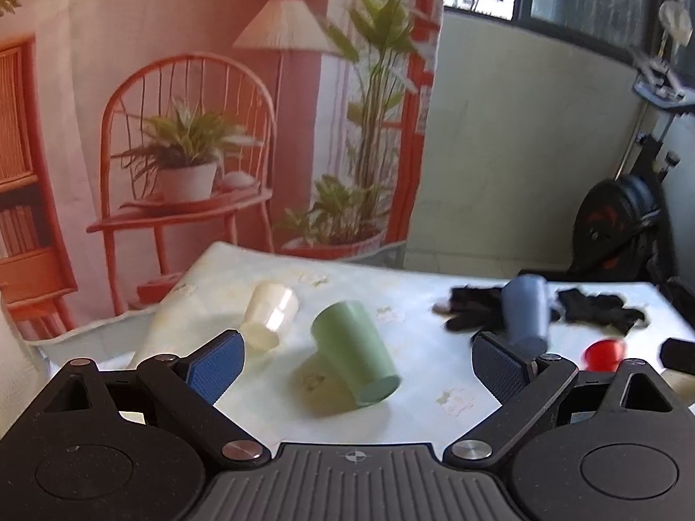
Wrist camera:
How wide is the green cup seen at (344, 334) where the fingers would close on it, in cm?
6.0 centimeters
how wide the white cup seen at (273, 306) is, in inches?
2.1 inches
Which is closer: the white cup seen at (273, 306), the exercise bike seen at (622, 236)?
The white cup
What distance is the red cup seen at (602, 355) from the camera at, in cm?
40.6 centimeters
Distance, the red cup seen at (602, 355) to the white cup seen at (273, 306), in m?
0.414 meters
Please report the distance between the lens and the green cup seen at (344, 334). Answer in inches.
15.7 inches
